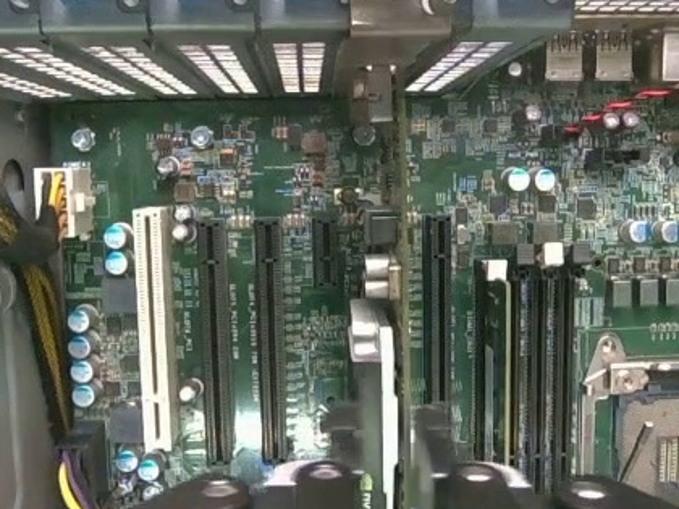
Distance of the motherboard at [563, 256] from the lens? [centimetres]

22.4

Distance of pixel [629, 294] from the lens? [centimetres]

23.4

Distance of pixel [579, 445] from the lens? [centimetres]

24.6

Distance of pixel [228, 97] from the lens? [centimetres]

22.0

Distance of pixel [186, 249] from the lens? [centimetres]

23.0

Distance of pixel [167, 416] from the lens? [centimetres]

22.6

